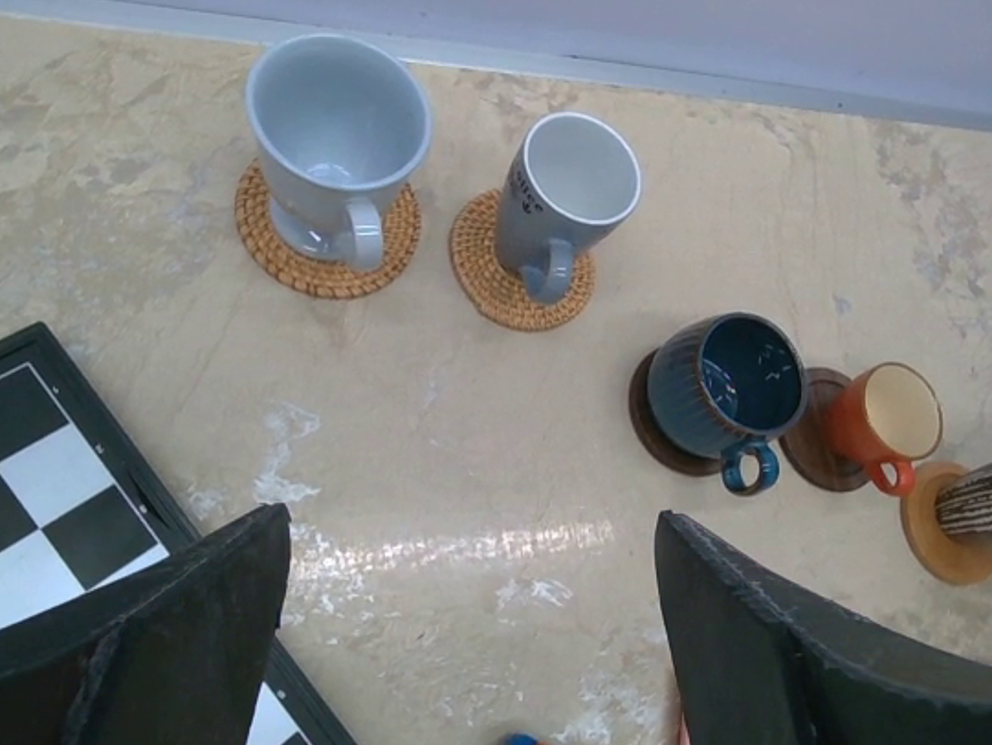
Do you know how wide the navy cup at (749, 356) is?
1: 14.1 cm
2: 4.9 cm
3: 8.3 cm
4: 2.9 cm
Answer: 3
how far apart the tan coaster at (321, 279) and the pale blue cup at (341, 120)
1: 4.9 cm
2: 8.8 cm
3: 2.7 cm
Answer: 2
